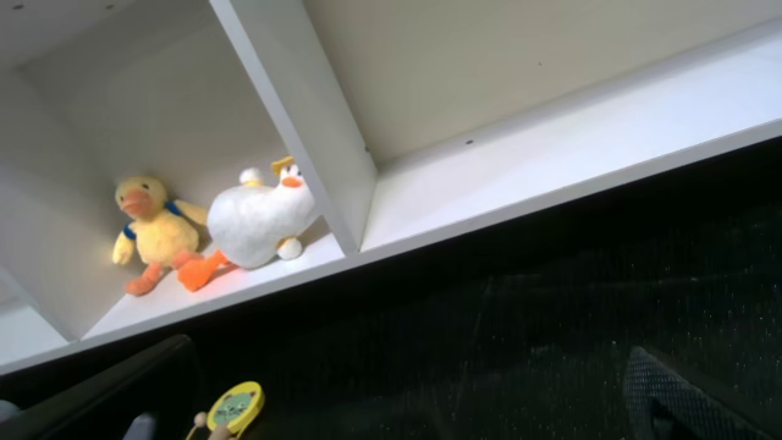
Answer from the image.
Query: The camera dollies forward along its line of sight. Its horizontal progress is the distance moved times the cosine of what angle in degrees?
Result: ~25°
